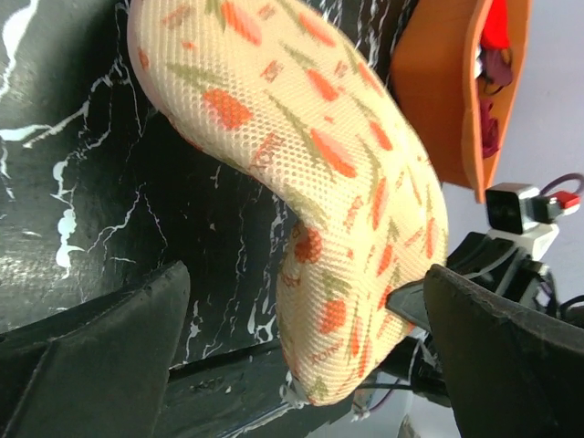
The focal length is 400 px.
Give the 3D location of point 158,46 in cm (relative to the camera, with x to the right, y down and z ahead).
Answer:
(-5.4, -7.0, 16.1)

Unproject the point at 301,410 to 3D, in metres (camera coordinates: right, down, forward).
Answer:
(0.011, 0.209, 0.427)

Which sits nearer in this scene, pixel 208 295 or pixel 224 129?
pixel 224 129

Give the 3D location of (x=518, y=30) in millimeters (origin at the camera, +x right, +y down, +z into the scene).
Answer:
(396, -329, 666)

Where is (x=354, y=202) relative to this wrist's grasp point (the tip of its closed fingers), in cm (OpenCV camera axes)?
(2.5, -2.7, 3.9)

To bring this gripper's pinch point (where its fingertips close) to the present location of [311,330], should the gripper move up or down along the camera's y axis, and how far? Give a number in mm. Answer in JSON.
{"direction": "down", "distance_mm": 36}

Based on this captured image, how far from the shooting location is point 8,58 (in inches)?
6.66

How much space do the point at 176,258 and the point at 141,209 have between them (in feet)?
0.14

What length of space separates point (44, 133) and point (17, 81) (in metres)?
0.02

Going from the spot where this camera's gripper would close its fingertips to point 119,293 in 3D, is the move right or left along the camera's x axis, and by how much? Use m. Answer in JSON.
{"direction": "left", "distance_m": 0.052}

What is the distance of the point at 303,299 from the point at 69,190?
12.6cm

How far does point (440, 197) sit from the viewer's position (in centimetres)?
29.8

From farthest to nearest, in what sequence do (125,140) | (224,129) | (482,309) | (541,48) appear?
1. (541,48)
2. (125,140)
3. (224,129)
4. (482,309)

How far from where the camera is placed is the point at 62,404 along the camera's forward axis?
0.247 ft

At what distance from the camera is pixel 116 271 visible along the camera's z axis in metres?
0.22

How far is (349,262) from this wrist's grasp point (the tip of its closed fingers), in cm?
4.4

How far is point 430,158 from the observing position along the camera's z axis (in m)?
0.55

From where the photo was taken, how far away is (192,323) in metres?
0.28

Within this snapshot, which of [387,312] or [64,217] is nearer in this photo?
[64,217]

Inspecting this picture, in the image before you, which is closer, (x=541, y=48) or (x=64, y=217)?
(x=64, y=217)

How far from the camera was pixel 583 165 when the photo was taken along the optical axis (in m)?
0.68

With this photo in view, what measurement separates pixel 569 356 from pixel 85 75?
0.22 meters

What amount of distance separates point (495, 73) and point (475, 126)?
9.47 inches

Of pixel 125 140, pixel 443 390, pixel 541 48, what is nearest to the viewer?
pixel 125 140

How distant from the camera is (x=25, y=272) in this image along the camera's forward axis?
0.611 feet

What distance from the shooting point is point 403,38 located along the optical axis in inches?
18.54

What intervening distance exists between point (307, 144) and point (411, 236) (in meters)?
0.13
